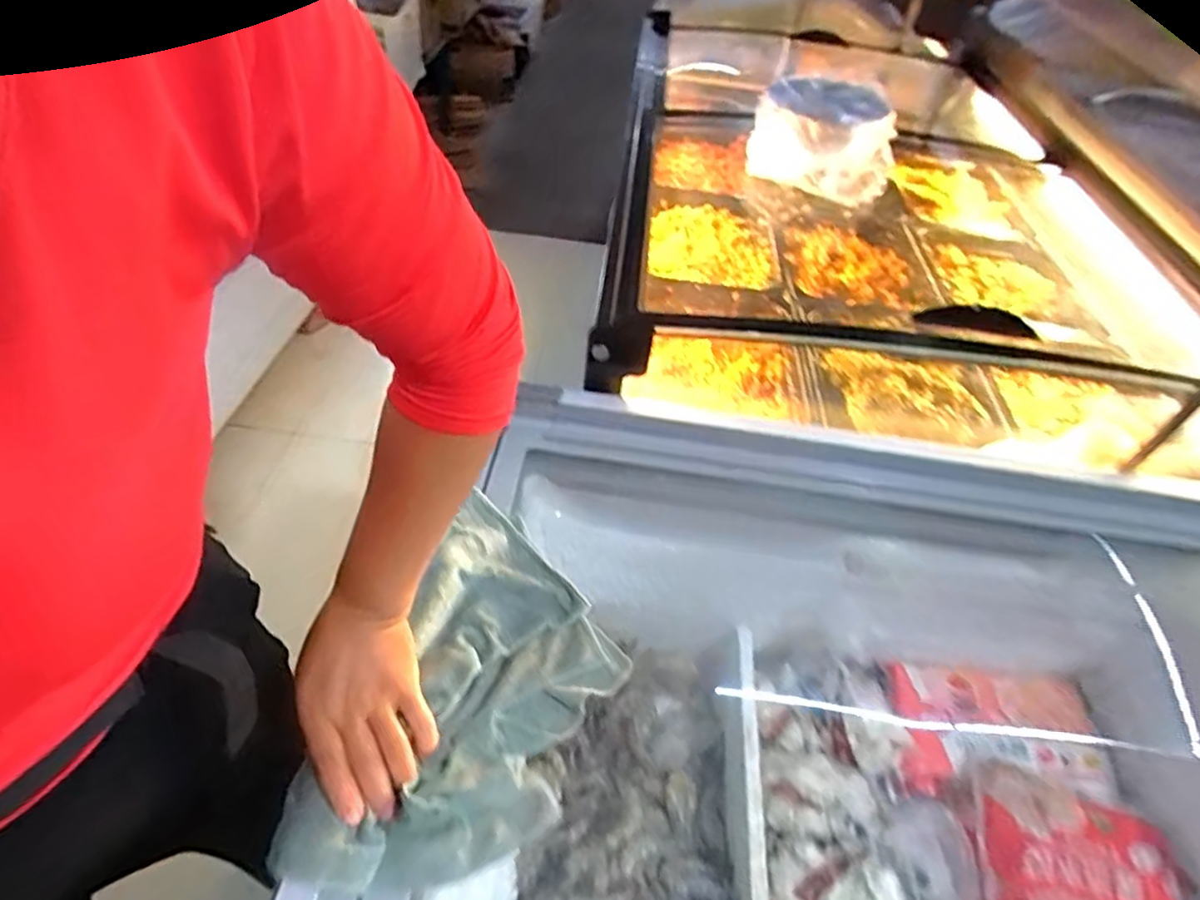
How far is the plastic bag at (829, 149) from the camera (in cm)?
102.3
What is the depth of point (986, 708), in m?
0.83
